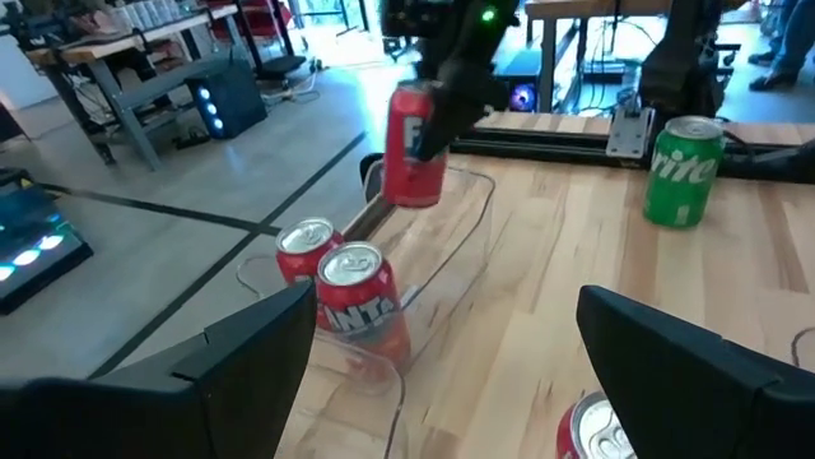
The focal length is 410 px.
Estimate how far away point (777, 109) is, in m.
2.462
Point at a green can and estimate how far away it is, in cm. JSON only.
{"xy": [689, 148], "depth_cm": 43.9}
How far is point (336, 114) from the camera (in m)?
3.370
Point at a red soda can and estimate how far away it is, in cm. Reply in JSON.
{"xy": [414, 177], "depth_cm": 40.8}
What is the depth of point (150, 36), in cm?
274.9
